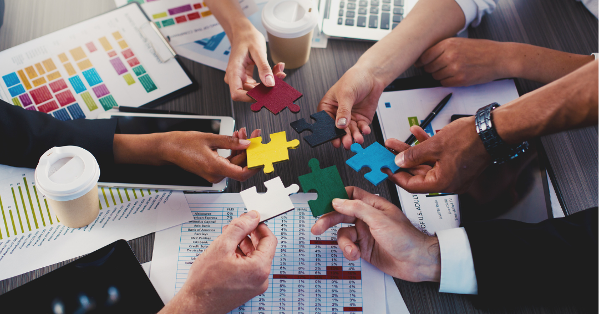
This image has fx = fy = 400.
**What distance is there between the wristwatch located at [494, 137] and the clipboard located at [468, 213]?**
4.5 inches

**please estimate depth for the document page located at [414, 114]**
24.1 inches

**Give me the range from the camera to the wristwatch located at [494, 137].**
18.7 inches

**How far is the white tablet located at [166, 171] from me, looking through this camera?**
22.5 inches

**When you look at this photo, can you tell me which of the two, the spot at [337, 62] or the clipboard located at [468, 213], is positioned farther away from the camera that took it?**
The spot at [337, 62]

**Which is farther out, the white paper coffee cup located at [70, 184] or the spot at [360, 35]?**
The spot at [360, 35]

